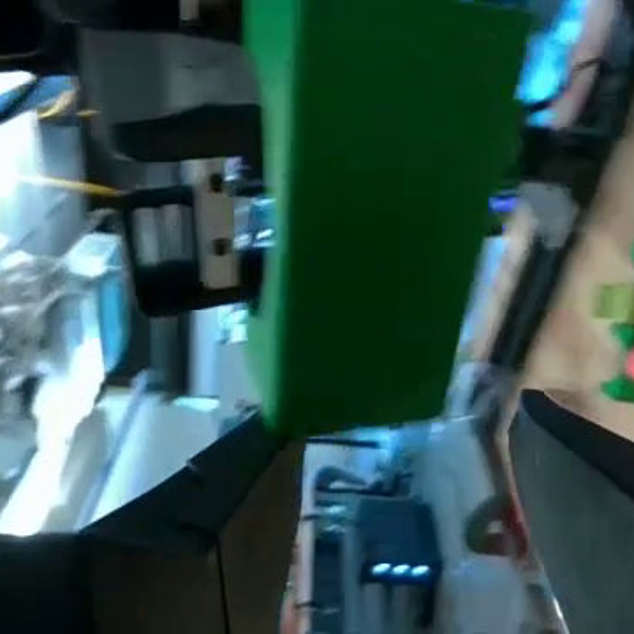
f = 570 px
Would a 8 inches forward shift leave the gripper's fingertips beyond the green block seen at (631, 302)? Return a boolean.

False

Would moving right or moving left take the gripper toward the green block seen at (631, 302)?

right

